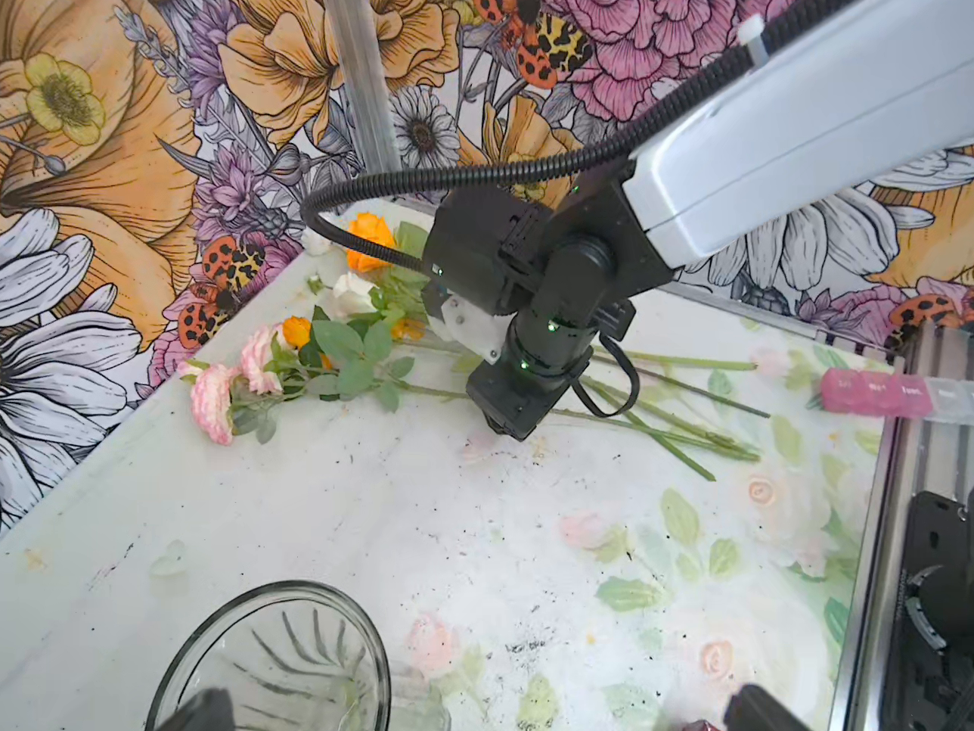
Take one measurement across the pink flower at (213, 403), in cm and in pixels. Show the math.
Real span ≈ 6.9 cm
Edge pixels: (210, 437), (217, 364)
Span in pixels = √((217 - 210)² + (437 - 364)²) = 73 px
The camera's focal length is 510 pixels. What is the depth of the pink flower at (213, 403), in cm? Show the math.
Distance from the camera = focal length · real span / span in pixels = 510 · 6.9 / 73 = 48.2 cm
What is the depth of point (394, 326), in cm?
55.6
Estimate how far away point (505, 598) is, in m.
0.43
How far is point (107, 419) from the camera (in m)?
0.57
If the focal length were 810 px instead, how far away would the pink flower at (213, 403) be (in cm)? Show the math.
Distance from the camera = focal length · real span / span in pixels = 810 · 6.9 / 73 = 76.6 cm
